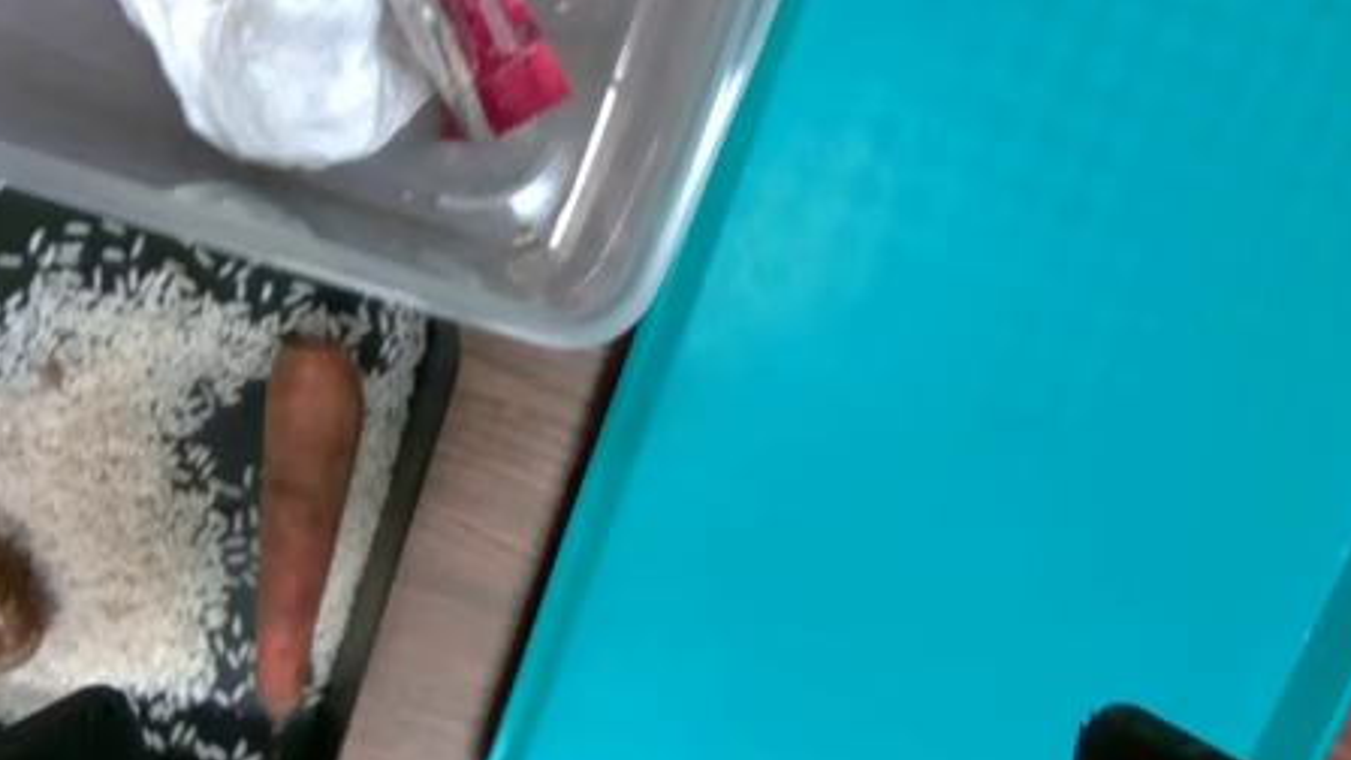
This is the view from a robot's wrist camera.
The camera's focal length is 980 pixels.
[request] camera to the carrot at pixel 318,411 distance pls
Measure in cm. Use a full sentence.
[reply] The camera sees the carrot at pixel 318,411 at a depth of 27.3 centimetres.
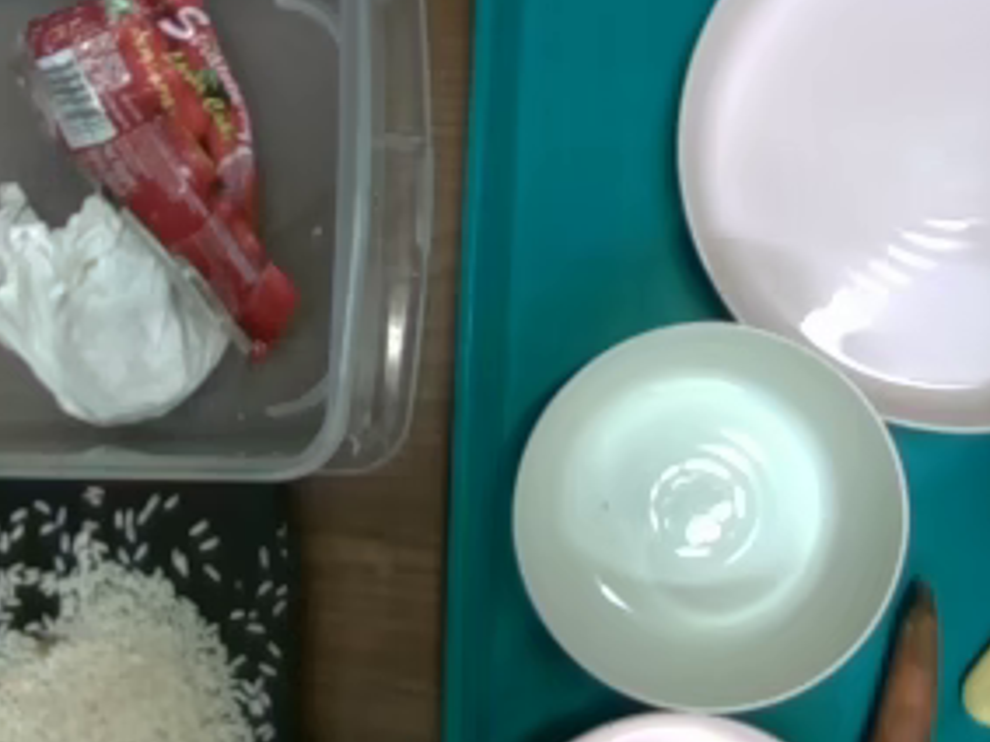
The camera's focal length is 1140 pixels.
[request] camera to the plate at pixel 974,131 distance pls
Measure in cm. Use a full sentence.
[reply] The camera sees the plate at pixel 974,131 at a depth of 38.0 centimetres.
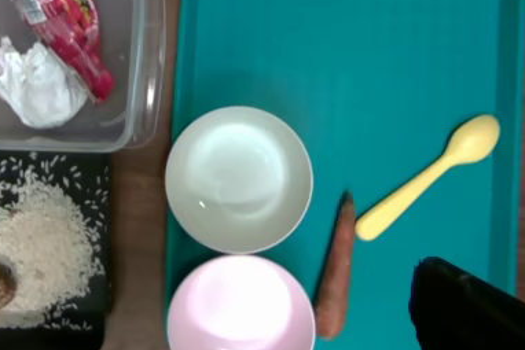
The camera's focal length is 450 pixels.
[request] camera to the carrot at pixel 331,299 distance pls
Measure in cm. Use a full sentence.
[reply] The camera sees the carrot at pixel 331,299 at a depth of 38.3 centimetres.
